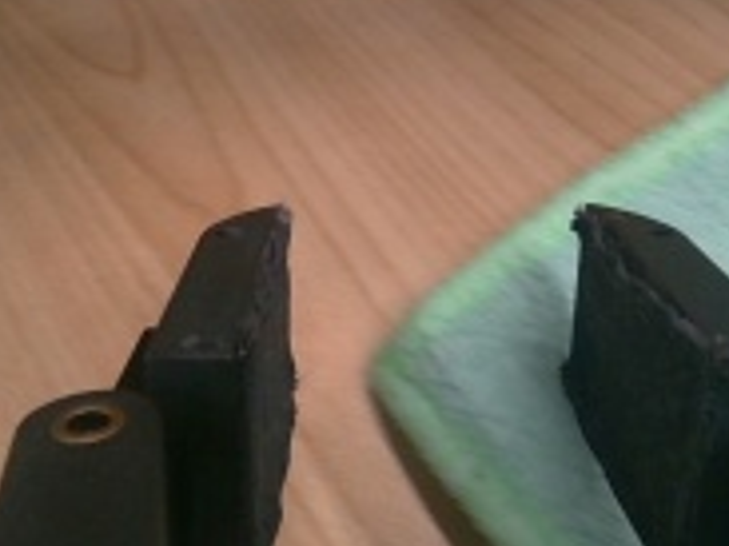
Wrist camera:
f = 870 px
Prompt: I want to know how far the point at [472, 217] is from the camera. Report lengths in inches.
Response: Maybe 5.2 inches.

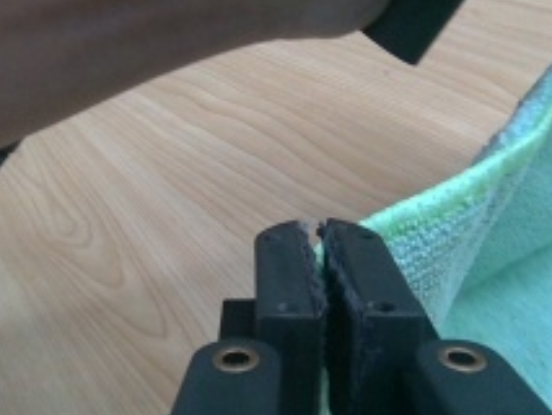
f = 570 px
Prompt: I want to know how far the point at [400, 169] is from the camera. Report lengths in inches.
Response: Maybe 11.0 inches.

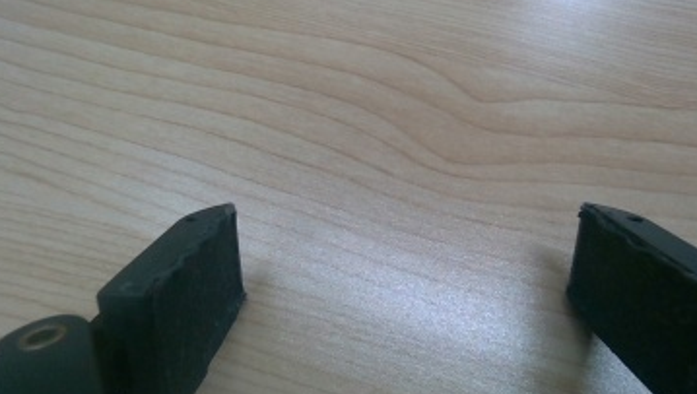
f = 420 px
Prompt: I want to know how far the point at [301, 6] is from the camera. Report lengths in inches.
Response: Maybe 6.1 inches.

